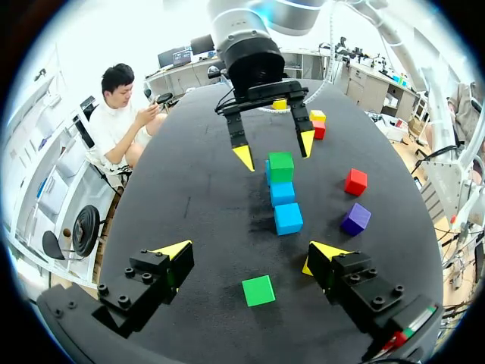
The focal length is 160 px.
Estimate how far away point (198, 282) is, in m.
0.175
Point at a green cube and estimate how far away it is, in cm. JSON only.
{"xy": [258, 288], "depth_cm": 14.5}
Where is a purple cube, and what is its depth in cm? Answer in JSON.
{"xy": [356, 220], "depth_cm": 17.5}
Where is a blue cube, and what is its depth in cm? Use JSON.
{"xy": [289, 219], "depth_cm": 18.9}
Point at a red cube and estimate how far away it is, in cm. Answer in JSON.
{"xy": [356, 182], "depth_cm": 21.1}
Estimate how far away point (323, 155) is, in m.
0.290
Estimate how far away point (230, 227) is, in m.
0.221
